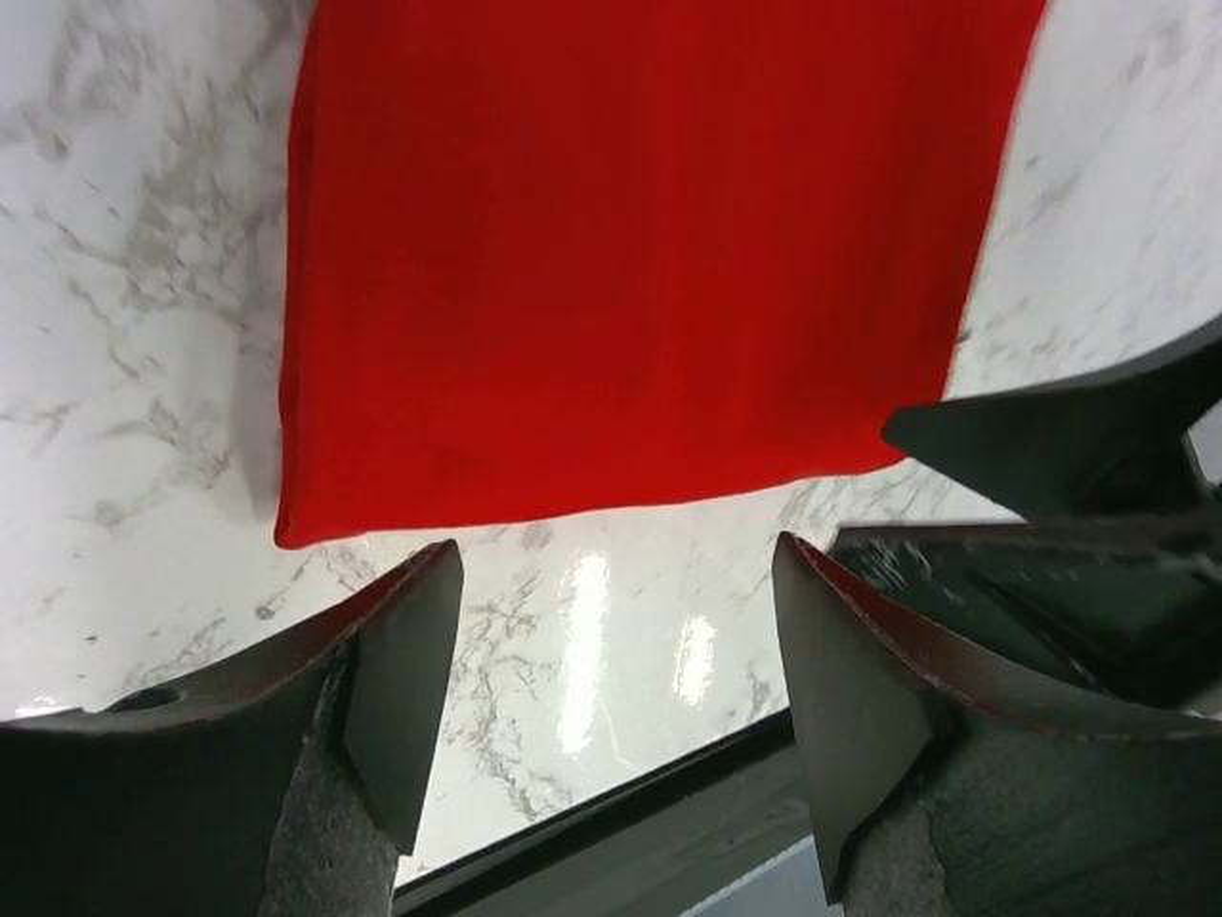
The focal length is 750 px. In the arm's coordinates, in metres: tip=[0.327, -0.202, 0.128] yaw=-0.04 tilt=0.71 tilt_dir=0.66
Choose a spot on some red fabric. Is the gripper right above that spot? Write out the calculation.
Red fabric: at (625, 253)
Spot straight below the gripper: (442, 412)
Gap right in the image ≈ 0.066 m
Gap up in the image ≈ 0.039 m
Image right, in the arm's axes = (cos(yaw), sin(yaw)) = (cos(-0.04), sin(-0.04)) = (0.999, -0.040)
Image up, in the arm's axes = (-sin(yaw), cos(yaw)) = (0.040, 0.999)
Move = gap right * image right + gap up * image up = 0.066 * (0.999, -0.040) + 0.039 * (0.040, 0.999) = (0.067, 0.036) m
Target = tip + move = (0.327, -0.202) + (0.067, 0.036) = (0.394, -0.166) m
Distance to move = sqrt(0.067^2 + 0.036^2) = 0.076 m
Lined up (within 0.02 m)? 0.076 >= 0.02, so no
